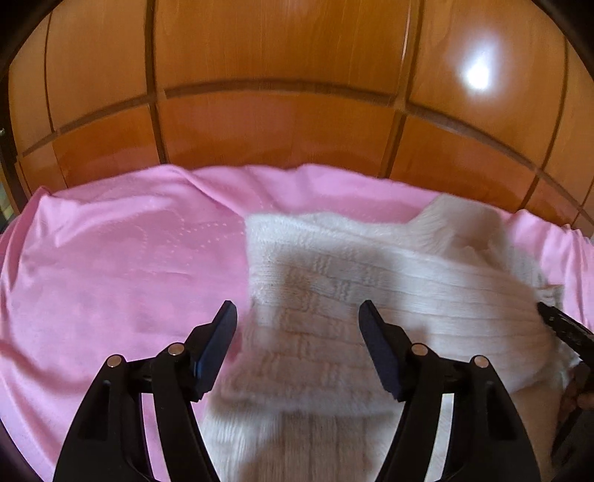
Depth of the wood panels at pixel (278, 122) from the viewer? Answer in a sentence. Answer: Measured from the camera, the wood panels at pixel (278, 122) is 30.4 cm away.
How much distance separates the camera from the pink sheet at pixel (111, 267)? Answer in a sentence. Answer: From where the picture was taken, the pink sheet at pixel (111, 267) is about 18.0 cm away.
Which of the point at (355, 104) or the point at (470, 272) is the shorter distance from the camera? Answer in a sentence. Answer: For the point at (355, 104) versus the point at (470, 272), closer to the camera is the point at (470, 272).
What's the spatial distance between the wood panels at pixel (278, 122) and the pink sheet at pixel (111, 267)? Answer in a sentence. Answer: Between the wood panels at pixel (278, 122) and the pink sheet at pixel (111, 267), the distance is 29.1 cm.
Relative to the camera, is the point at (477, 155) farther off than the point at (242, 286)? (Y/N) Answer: Y
